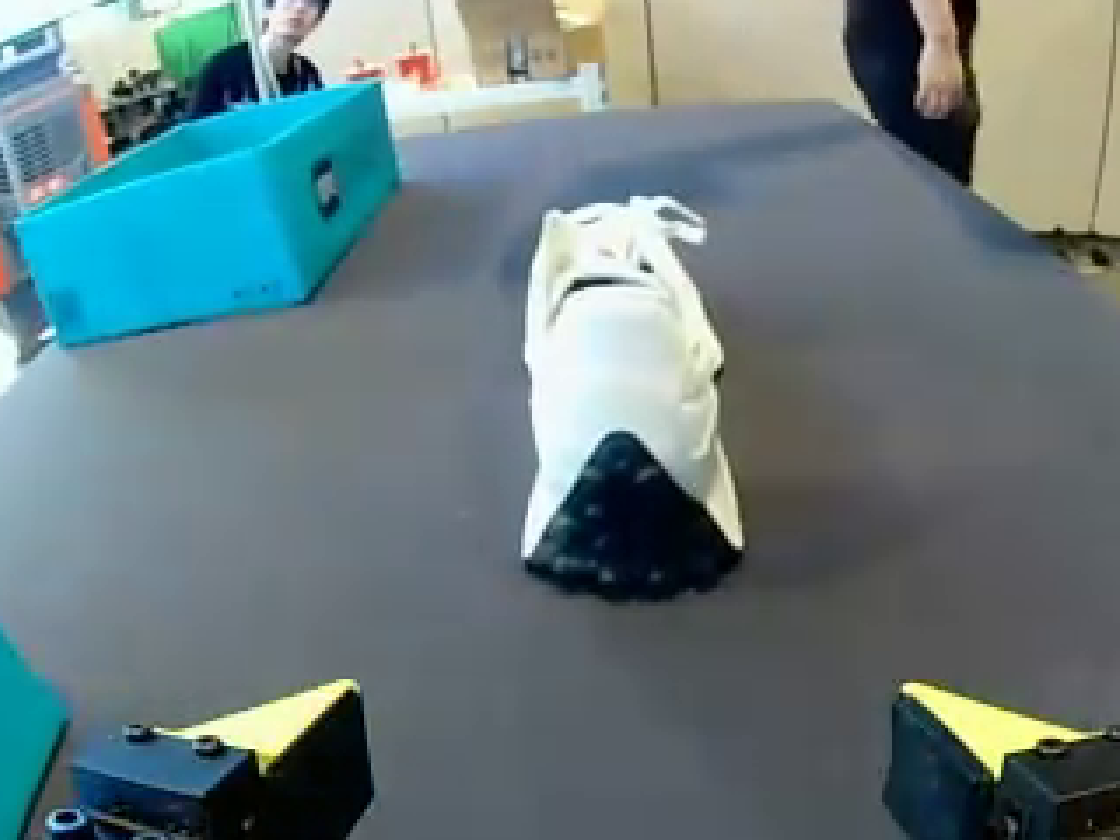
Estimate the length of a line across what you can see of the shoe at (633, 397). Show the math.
True span ≈ 6.8 cm
Edges: (533, 397), (715, 397)
Span in the image = 715 - 533 = 182 px
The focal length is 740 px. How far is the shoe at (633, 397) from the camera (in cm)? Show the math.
Depth = focal length · true span / span in the image = 740 · 6.8 / 182 = 27.6 cm
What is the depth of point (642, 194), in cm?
73.4
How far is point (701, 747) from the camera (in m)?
0.234
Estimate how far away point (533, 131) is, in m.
1.039
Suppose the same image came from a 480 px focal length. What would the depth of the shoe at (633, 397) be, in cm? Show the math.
Depth = focal length · true span / span in the image = 480 · 6.8 / 182 = 17.9 cm
